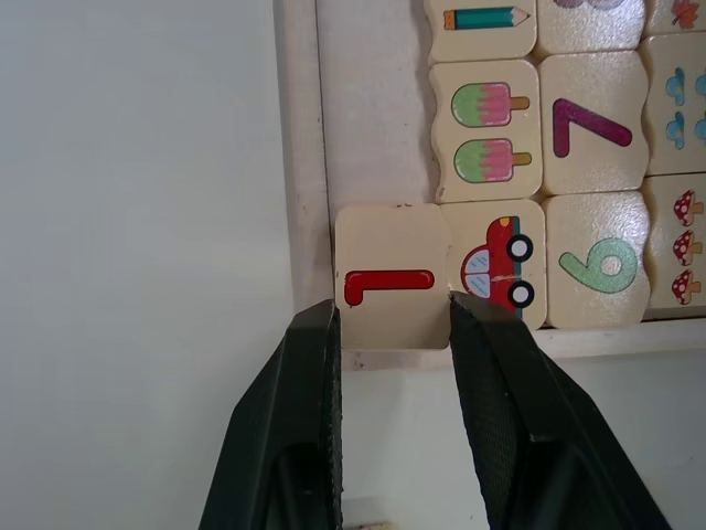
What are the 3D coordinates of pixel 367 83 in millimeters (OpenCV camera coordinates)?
(4, -46, 111)

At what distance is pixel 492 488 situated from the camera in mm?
72

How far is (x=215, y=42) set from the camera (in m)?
0.112

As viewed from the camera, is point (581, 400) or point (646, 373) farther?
point (646, 373)

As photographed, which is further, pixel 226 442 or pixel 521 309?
pixel 521 309

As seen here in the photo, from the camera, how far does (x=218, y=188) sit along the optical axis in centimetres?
11.4

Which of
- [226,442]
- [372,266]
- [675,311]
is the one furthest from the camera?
[675,311]

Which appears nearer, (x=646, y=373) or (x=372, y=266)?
(x=372, y=266)

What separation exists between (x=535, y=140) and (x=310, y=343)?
0.260 ft

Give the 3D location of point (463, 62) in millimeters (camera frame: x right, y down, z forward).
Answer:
(28, -51, 110)

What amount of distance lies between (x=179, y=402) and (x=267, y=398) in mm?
63

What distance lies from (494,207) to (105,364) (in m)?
0.112

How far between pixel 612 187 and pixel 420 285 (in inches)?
2.40

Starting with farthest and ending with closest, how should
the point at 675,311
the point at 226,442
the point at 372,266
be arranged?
the point at 675,311 → the point at 372,266 → the point at 226,442

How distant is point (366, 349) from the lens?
9.8 cm

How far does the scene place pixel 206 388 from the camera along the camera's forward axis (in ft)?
0.388

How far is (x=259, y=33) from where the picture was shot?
111mm

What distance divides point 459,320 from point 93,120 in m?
0.105

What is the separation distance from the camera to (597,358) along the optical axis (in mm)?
121

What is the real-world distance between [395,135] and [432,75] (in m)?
0.017

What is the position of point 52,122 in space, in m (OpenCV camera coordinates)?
(-0.078, -0.037, 0.112)

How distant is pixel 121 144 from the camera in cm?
11.3

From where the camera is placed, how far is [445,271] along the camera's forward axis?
9.7 cm
